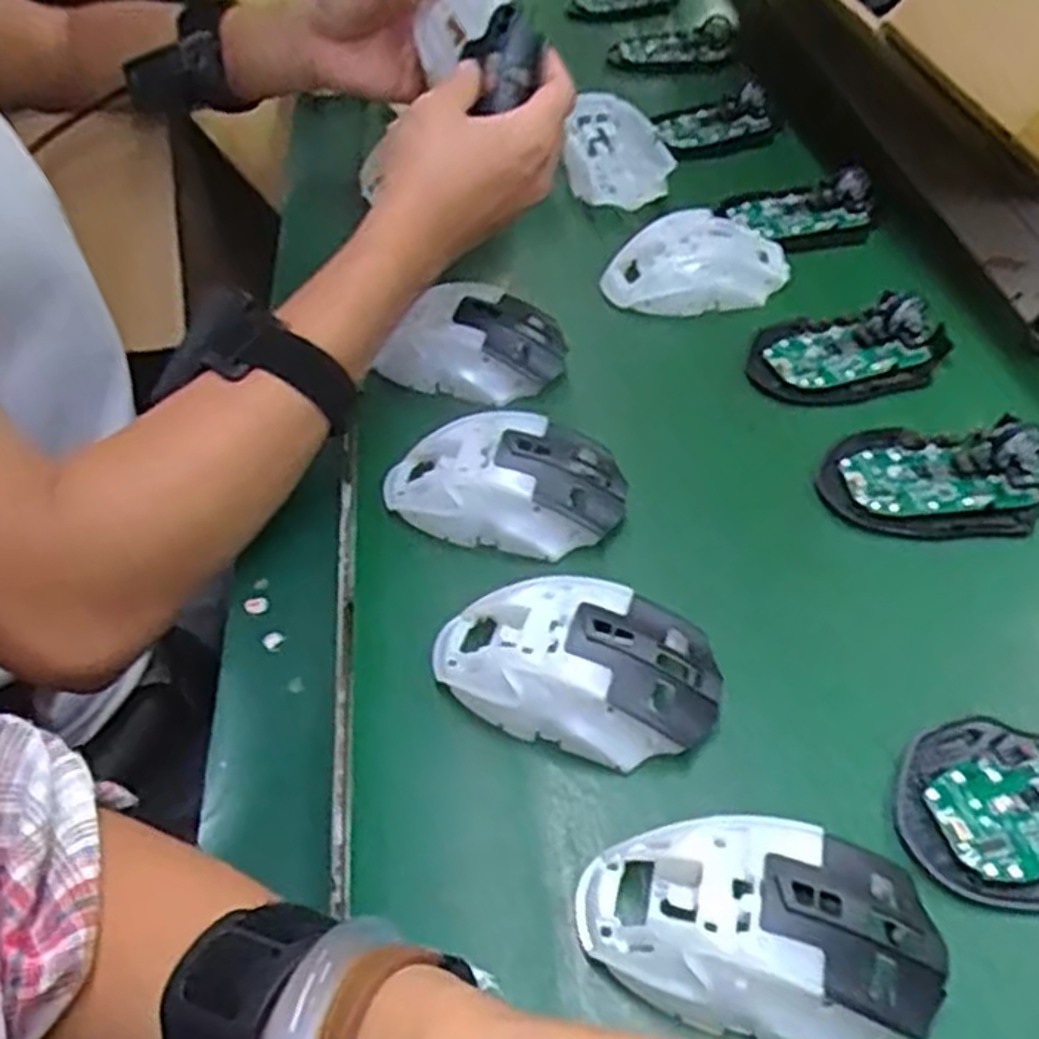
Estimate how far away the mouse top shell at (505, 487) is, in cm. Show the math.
Opposite edges: (388, 471), (625, 514)
Real size ≈ 11.5 cm
Size in pixels = √((625 − 388)² + (514 − 471)²) = 241 px
Focal length ≈ 950 px
Depth = focal length × real size ÷ size in pixels = 950 × 11.5 ÷ 241 = 45.3 cm
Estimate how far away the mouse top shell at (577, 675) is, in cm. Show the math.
Opposite edges: (443, 625), (718, 715)
Real size ≈ 11.6 cm
Size in pixels = √((718 − 443)² + (715 − 625)²) = 289 px
Depth = focal length × real size ÷ size in pixels = 950 × 11.6 ÷ 289 = 38.1 cm
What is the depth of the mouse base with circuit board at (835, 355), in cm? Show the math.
Opposite edges: (751, 384), (943, 326)
Real size ≈ 11.2 cm
Size in pixels = √((943 − 751)² + (384 − 326)²) = 201 px
Depth = focal length × real size ÷ size in pixels = 950 × 11.2 ÷ 201 = 52.9 cm
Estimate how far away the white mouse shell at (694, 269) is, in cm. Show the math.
Opposite edges: (599, 286), (787, 260)
Real size ≈ 11.6 cm
Size in pixels = √((787 − 599)² + (286 − 260)²) = 190 px
Depth = focal length × real size ÷ size in pixels = 950 × 11.6 ÷ 190 = 58.0 cm
